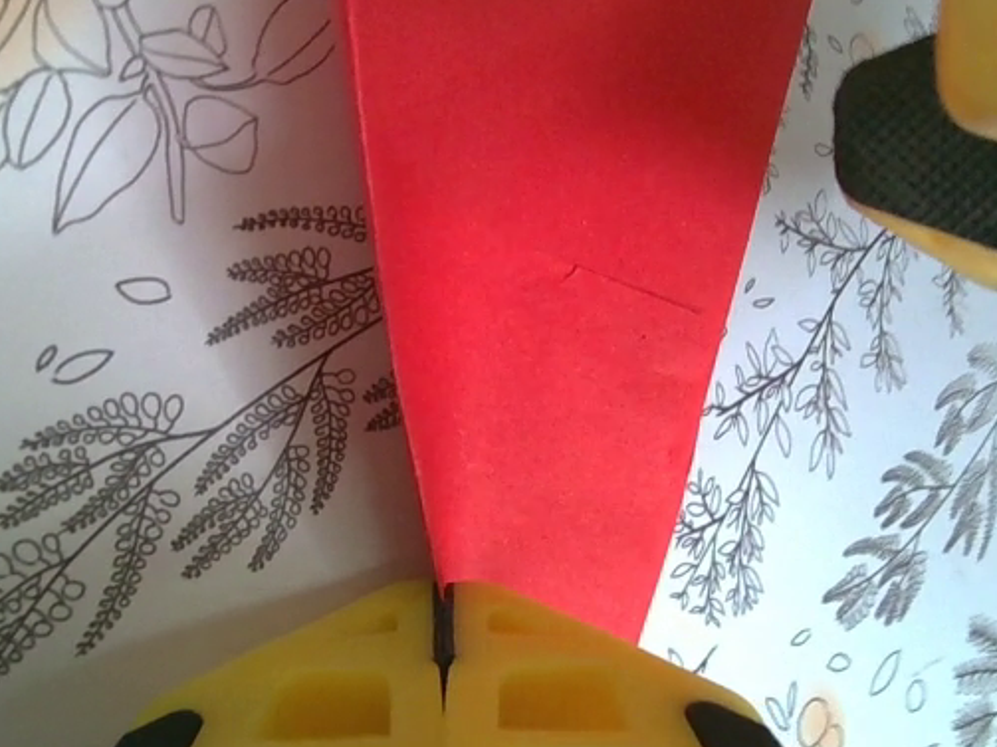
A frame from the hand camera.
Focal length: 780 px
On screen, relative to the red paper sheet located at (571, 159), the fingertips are lower.
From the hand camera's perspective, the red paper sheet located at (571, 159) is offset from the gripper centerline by 1.8 in up.
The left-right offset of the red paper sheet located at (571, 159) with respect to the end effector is 0.7 in to the right.
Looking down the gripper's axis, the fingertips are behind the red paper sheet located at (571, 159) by 1.6 in.
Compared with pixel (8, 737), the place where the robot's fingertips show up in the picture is higher.
